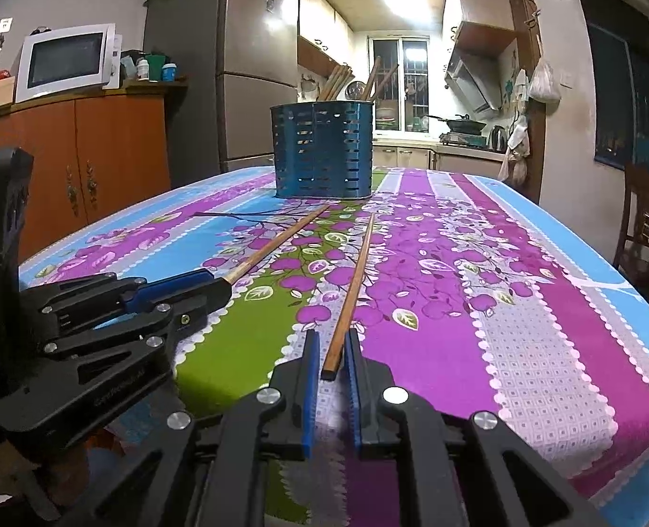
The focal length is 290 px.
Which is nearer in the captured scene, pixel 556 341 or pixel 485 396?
pixel 485 396

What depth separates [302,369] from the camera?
0.091 meters

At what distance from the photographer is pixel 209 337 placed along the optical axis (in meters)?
0.141

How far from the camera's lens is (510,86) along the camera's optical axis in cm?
144.5

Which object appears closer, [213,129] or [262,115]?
[213,129]

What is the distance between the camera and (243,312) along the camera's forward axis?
162mm

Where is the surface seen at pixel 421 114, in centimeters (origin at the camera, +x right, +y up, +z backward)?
(121.6, 191.1, -321.9)

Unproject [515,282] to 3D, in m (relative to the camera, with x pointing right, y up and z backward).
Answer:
(0.138, -0.013, -0.178)

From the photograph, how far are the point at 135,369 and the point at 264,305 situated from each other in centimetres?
9.3

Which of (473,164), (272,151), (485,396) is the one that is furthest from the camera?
(473,164)

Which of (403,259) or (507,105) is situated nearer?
(403,259)

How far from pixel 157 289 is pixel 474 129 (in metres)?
2.448

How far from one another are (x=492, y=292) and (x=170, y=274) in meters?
0.237

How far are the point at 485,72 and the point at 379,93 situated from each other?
1.780m

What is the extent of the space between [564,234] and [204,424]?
411 millimetres

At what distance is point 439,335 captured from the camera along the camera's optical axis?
0.136m

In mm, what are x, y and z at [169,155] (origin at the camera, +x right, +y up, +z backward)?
(-690, 486, -1103)

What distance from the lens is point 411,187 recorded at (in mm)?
486

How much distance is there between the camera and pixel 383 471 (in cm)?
8.4

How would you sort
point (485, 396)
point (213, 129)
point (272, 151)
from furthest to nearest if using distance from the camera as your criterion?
point (272, 151) > point (213, 129) > point (485, 396)

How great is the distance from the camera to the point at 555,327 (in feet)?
0.424

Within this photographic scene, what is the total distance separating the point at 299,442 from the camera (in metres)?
0.061

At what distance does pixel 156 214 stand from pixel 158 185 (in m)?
0.735
